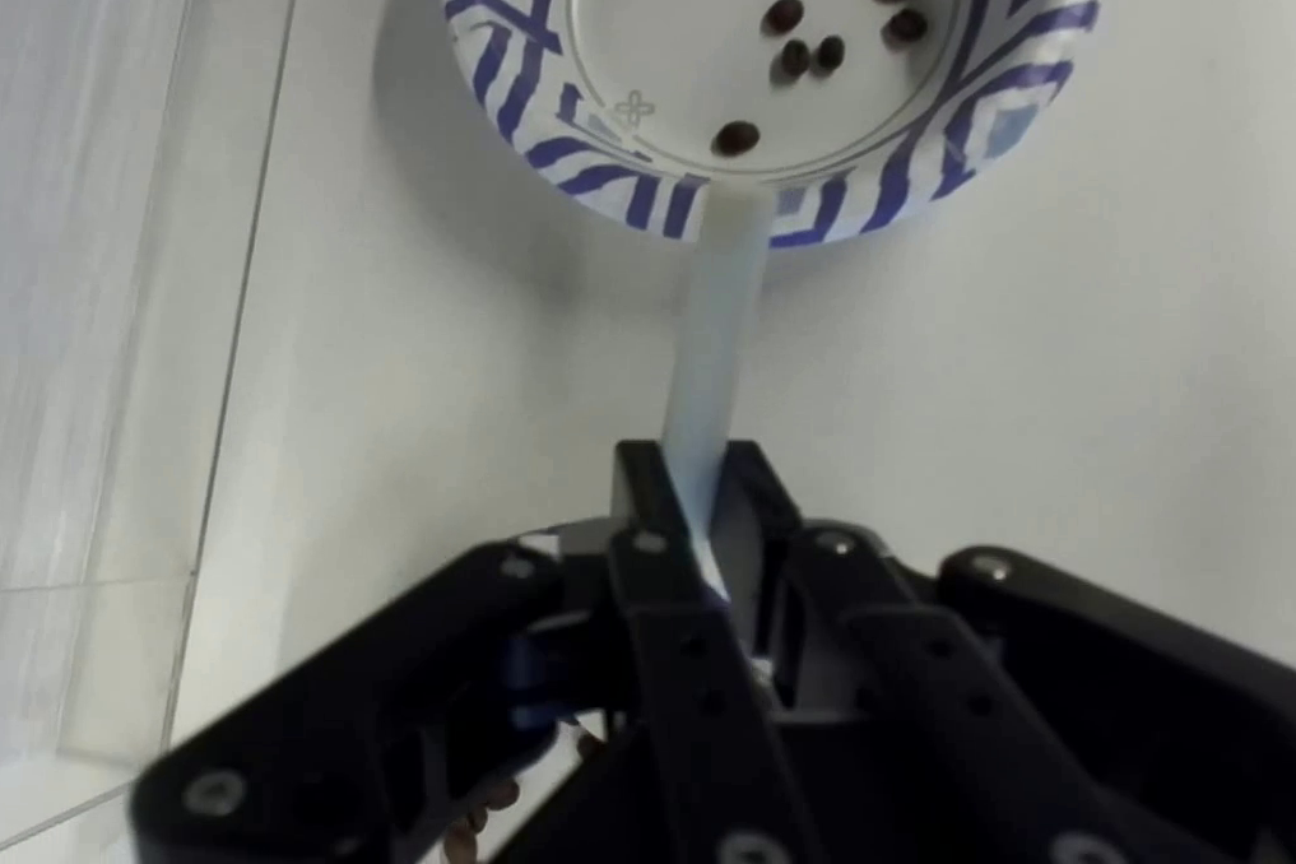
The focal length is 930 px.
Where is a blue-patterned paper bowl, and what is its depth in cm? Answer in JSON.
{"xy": [507, 54], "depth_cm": 23.2}
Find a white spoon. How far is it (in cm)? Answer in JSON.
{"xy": [715, 330], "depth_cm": 16.4}
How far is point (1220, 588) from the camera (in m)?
0.217
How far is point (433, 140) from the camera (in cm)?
26.3
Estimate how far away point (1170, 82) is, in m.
0.232
